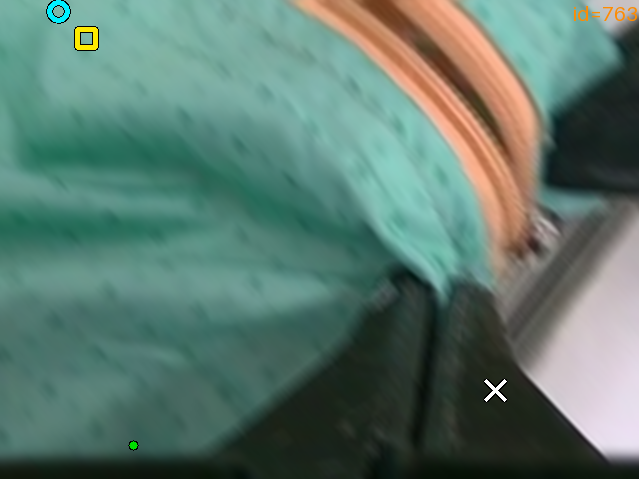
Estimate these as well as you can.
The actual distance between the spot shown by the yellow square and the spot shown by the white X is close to 106 mm.
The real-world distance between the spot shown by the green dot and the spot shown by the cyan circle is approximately 75 mm.
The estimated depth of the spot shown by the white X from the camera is 97 mm.
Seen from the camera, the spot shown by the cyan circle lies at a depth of 176 mm.
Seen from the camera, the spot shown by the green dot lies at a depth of 168 mm.
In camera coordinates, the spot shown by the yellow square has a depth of 171 mm.
